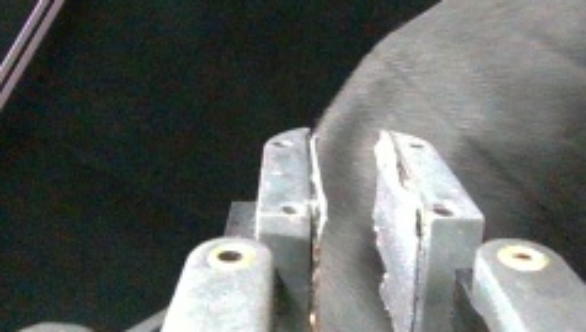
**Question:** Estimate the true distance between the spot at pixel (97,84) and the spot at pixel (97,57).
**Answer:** I get 0.057m.

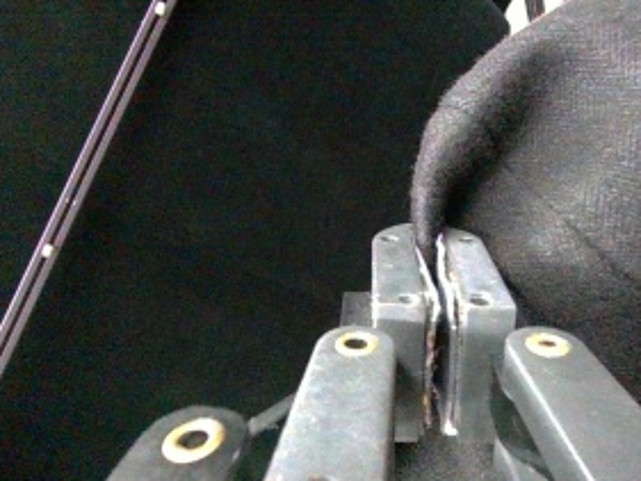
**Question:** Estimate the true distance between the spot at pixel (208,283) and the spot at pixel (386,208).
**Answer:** I get 0.517m.

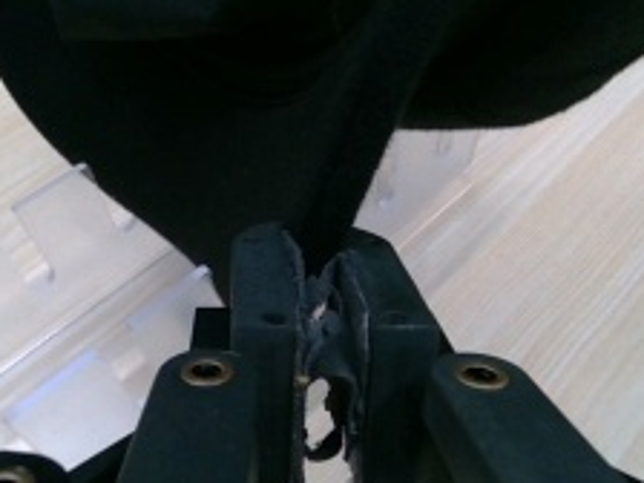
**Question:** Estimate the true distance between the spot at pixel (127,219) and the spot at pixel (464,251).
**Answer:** I get 0.141m.

